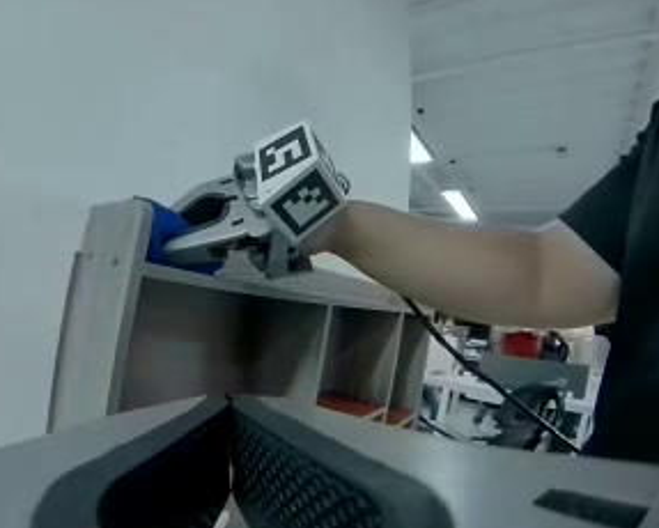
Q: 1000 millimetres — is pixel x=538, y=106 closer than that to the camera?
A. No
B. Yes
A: A.
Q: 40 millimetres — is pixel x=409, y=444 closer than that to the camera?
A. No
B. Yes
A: A.
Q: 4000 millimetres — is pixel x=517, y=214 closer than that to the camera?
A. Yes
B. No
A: B.
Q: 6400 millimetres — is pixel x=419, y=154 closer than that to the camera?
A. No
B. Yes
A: B.
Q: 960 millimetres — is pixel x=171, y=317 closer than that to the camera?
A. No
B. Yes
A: B.
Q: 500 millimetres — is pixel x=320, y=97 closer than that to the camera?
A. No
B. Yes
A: A.
